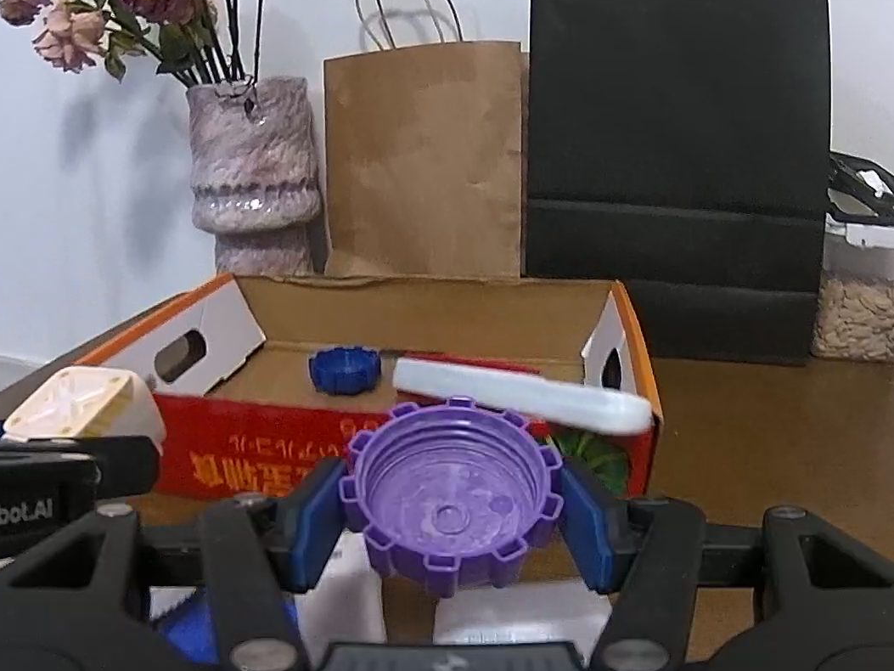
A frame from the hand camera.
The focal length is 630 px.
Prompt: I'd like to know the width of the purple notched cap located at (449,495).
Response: 4.8 cm

